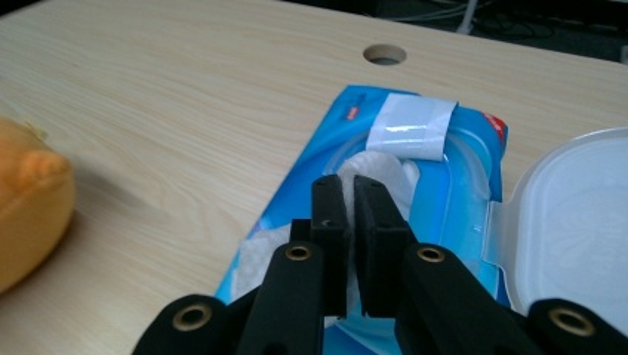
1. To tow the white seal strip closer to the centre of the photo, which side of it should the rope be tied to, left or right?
left
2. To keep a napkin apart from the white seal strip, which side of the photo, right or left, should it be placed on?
left
